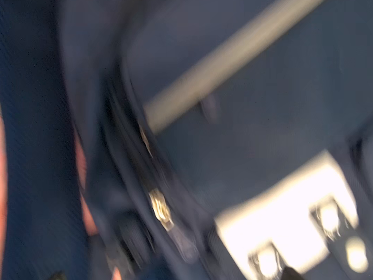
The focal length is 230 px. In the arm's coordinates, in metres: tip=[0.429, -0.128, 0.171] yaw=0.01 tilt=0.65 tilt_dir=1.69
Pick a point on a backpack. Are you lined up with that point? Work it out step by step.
Backpack: pixel (276, 57)
Where the gripper would land if lowered straight down: (183, 220)
Offset right in the picture ≈ 0.071 m
Offset up in the picture ≈ 0.109 m
Picture right, in the arm's axes = (cos(yaw), sin(yaw)) = (cos(0.01), sin(0.01)) = (1.000, 0.010)
Picture up, in the arm's axes = (-sin(yaw), cos(yaw)) = (-0.010, 1.000)
Move = offset right × picture right + offset up × picture up = 0.071 × (1.000, 0.010) + 0.109 × (-0.010, 1.000) = (0.070, 0.110) m
New position = tip + move = (0.429, -0.128) + (0.070, 0.110) = (0.499, -0.018) m
Length of the move = √(0.070² + 0.110²) = 0.130 m
Lined up (within 0.02 m)? 0.130 ≥ 0.02, so no
